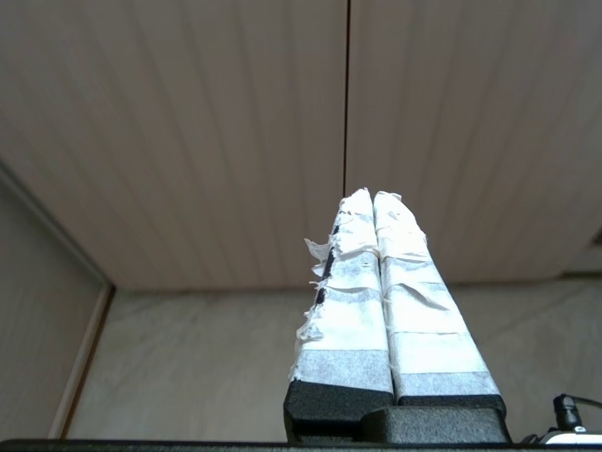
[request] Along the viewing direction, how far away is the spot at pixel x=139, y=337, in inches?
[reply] 31.4 in
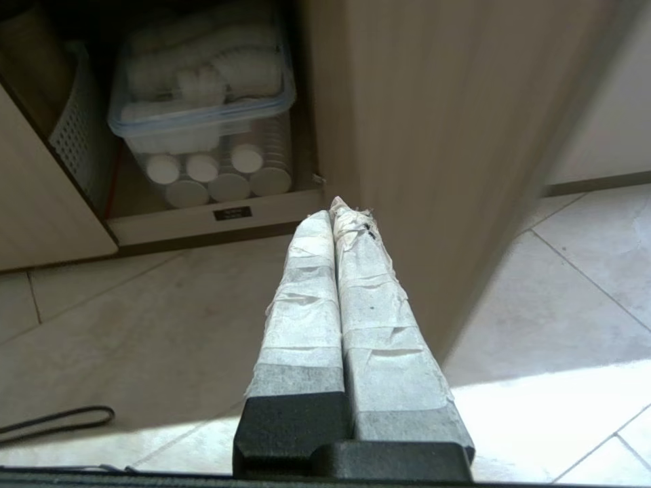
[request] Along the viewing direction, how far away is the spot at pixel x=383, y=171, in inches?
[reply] 17.2 in
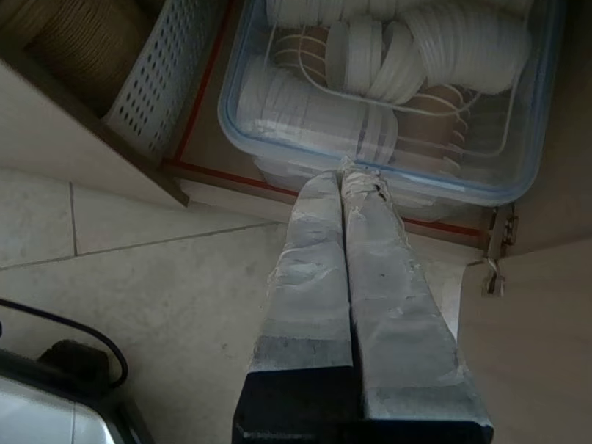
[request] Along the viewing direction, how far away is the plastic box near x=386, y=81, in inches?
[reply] 18.3 in
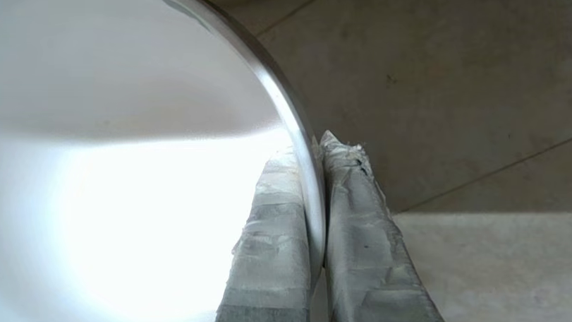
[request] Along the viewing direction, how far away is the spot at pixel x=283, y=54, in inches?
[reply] 27.4 in
